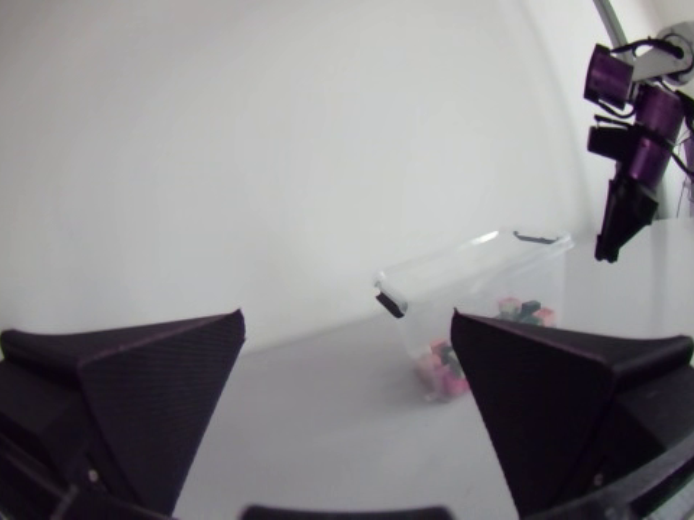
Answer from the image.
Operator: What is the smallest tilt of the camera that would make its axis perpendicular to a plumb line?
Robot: 12 deg
